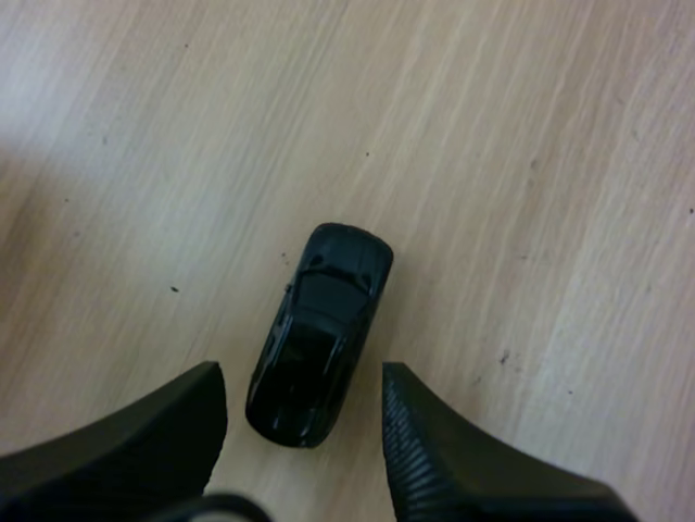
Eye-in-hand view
The span of the black car at (320, 326) from edge to edge is three centimetres.
From one end to the other, the black car at (320, 326) is roughly seven centimetres.
Measured point to point, the bench at (521, 162) and the black car at (320, 326) are nine centimetres apart.
